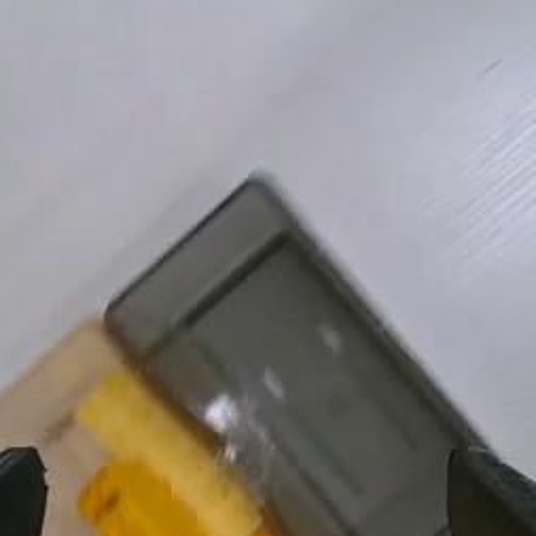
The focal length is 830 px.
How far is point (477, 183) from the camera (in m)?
0.348
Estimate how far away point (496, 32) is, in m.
0.347
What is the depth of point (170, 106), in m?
0.377
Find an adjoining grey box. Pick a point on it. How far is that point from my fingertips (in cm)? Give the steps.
Where the fingertips would meet: at (238, 466), depth ~ 14.9 cm
Adjoining grey box: at (244, 316), depth ~ 36.7 cm
Ahead = object depth - fingertip depth = 36.7 - 14.9 = 21.8 cm
Right of the fingertips ~ -0.6 cm
Down from the fingertips ~ -4.3 cm
Straight-line distance = sqrt(ahead**2 + right**2 + down**2) = sqrt(21.8**2 + (-0.6)**2 + (-4.3)**2) = 22.2 cm
